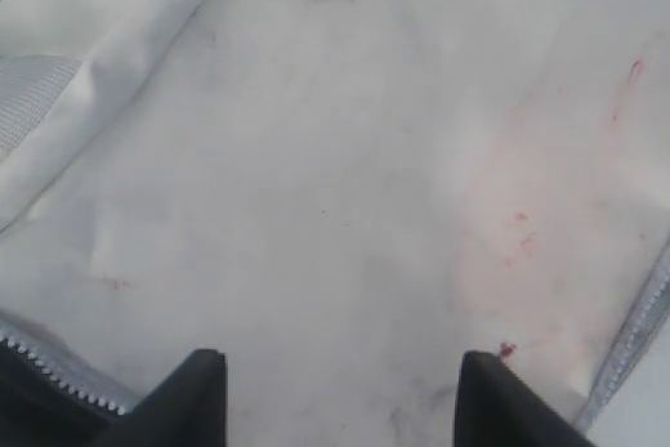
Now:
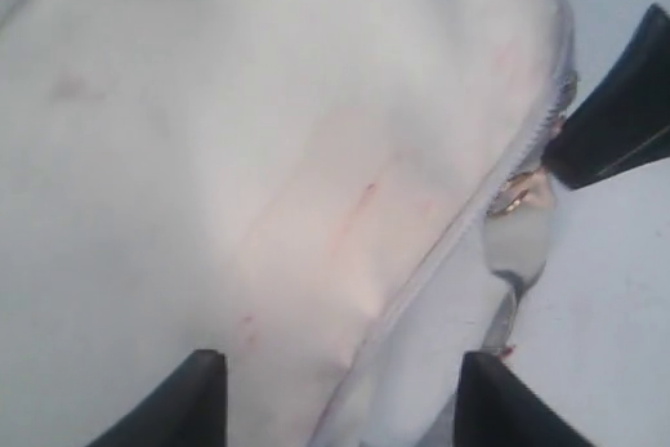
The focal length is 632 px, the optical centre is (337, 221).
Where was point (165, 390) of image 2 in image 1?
on the gripper
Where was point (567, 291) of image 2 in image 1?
out of view
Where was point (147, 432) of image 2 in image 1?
on the gripper
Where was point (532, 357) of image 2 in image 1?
out of view
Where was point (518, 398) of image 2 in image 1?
on the gripper
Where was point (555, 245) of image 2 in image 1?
out of view
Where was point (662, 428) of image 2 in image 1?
out of view
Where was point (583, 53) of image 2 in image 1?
out of view
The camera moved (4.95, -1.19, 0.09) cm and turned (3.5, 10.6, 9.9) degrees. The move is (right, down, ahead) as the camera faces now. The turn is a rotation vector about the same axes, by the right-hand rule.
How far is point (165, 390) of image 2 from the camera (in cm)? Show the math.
Same point in image 1: it moves with the camera, so can't triangulate
Estimated depth ≈ 9.4 cm
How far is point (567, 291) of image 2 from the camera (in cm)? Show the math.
Same point in image 1: out of view, so can't triangulate
Estimated depth ≈ 41.6 cm
